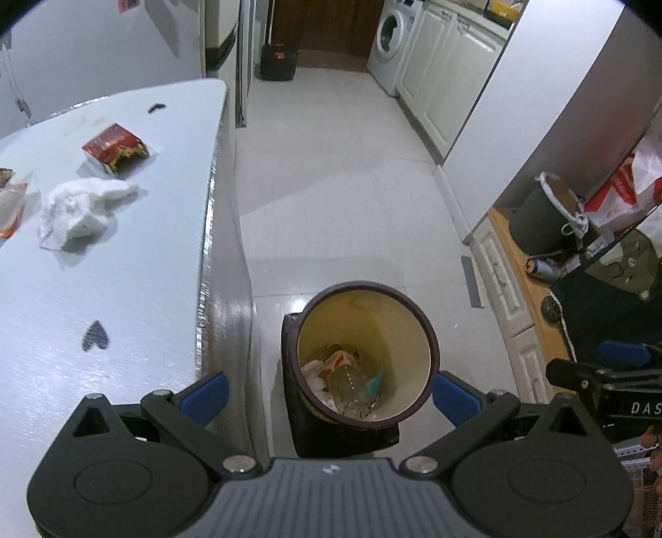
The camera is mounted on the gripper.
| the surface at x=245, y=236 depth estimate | 117.2 cm. |
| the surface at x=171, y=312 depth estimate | 21.5 cm. |
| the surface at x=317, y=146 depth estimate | 148.9 cm. |
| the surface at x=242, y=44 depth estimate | 102.5 cm. |
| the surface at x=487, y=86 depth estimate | 97.8 cm. |
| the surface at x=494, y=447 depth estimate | 6.0 cm. |
